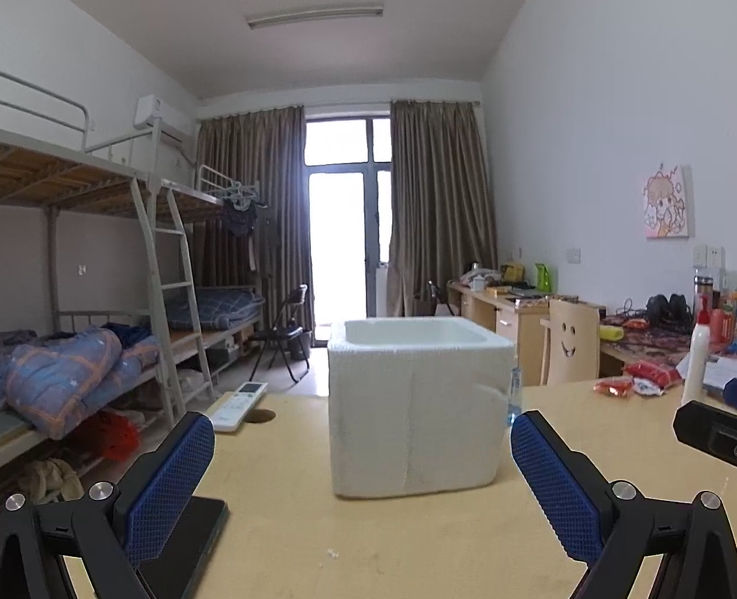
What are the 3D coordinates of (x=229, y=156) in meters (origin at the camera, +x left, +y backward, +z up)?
(1.569, -3.646, 1.634)

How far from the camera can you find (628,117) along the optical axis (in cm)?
125.1

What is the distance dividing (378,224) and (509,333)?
93.10 inches

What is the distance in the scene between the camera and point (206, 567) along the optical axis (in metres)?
0.211

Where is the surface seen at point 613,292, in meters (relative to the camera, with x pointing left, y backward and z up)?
(-1.296, -1.588, 0.045)

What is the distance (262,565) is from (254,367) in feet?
9.531

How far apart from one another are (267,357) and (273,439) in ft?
10.158

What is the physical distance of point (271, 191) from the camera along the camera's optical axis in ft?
12.015

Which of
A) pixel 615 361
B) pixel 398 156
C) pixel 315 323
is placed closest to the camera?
pixel 615 361

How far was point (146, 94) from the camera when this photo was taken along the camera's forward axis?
258.4cm

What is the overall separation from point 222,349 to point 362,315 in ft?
5.281

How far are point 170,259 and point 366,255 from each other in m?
2.131

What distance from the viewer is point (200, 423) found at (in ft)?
0.315

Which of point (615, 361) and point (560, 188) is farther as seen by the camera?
point (560, 188)

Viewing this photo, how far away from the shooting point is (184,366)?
7.731 ft

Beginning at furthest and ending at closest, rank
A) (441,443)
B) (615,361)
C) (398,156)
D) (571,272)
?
(398,156)
(571,272)
(615,361)
(441,443)

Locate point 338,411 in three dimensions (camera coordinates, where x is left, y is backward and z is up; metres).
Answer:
(0.026, -0.310, -0.100)

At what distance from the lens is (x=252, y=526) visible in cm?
27.5

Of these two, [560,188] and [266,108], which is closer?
[560,188]

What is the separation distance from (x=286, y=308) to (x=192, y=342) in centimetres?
125.4

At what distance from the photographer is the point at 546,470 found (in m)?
0.080

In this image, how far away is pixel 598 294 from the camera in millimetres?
1745

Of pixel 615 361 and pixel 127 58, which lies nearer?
pixel 615 361
